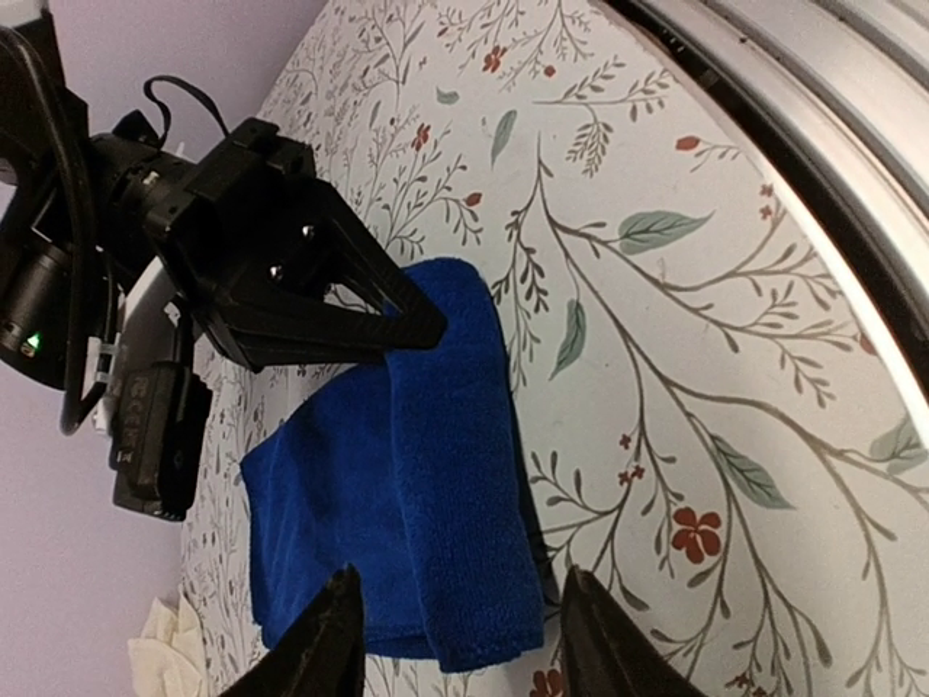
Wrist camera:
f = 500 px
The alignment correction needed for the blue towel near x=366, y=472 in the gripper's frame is 4.5 centimeters left and 6.4 centimeters down.
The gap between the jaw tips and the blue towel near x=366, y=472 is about 13.8 centimeters.
